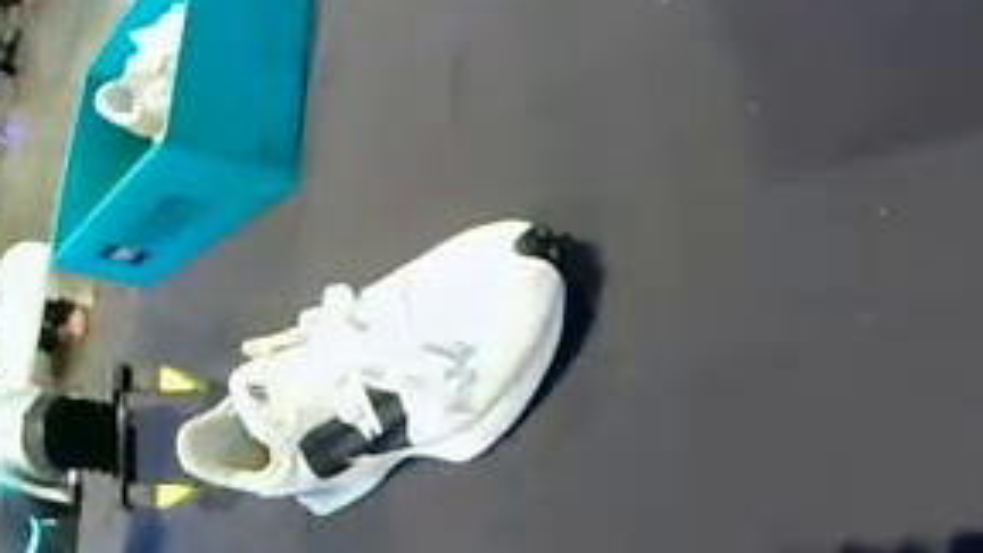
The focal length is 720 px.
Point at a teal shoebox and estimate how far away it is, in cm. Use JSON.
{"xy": [145, 206], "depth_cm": 66.1}
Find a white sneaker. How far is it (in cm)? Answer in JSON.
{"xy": [424, 360], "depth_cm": 37.1}
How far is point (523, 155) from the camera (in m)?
0.444
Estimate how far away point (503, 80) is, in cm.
46.5
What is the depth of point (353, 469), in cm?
47.6
